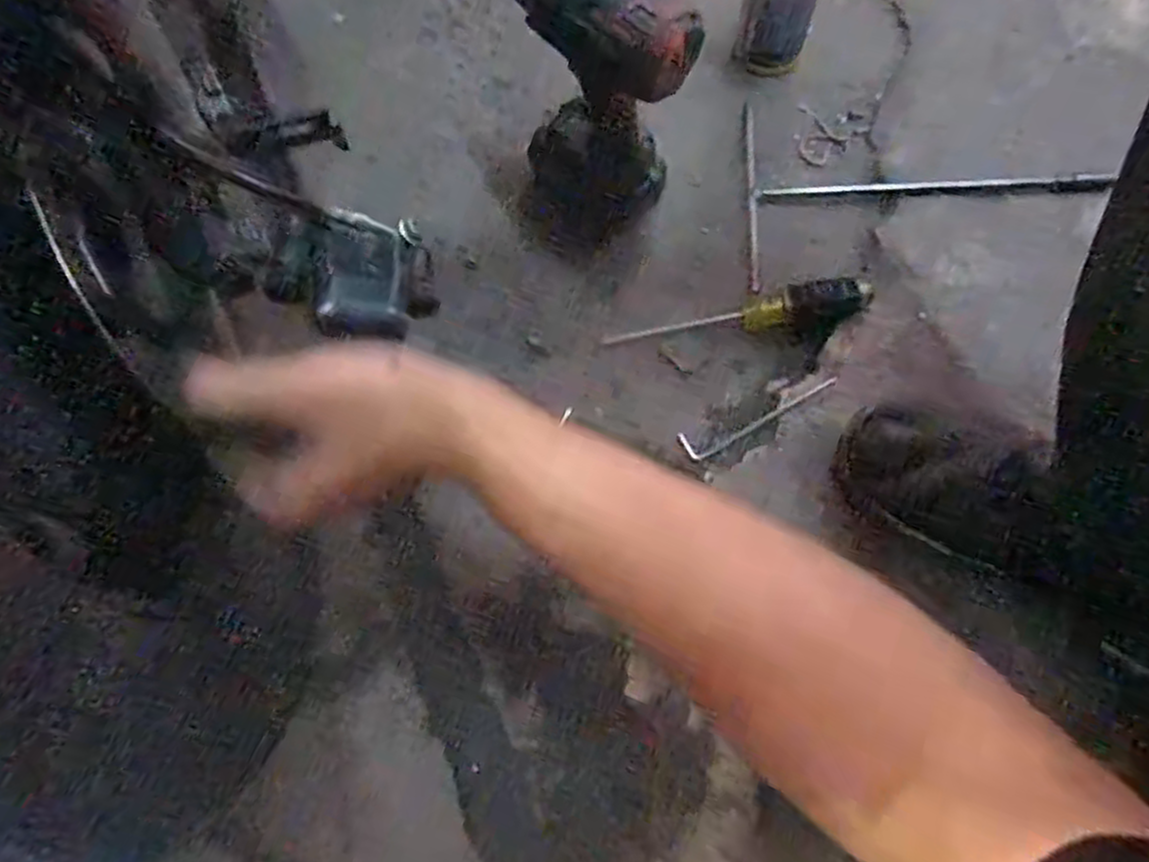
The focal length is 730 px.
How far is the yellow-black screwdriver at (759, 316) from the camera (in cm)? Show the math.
Opposite edges: (602, 344), (872, 297)
Physical span parallel to the image plane ≈ 23.2 cm
Span in the image = √((872 − 602)² + (344 − 297)²) = 274 px
Distance from the camera = focal length × physical span ÷ span in the image = 730 × 23.2 ÷ 274 = 61.8 cm
